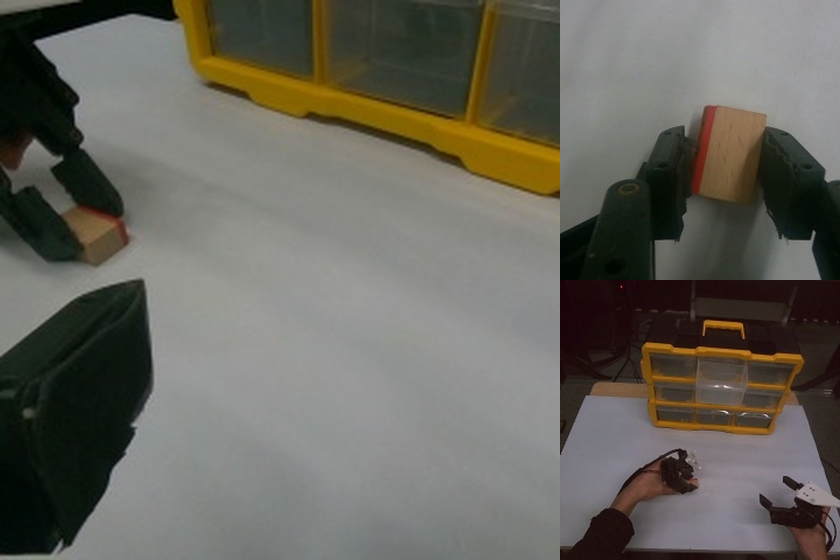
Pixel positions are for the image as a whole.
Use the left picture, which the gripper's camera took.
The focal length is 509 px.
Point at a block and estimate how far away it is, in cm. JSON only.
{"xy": [99, 237], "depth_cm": 25.6}
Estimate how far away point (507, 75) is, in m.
0.286
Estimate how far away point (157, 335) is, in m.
0.222
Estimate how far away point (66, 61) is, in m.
0.529
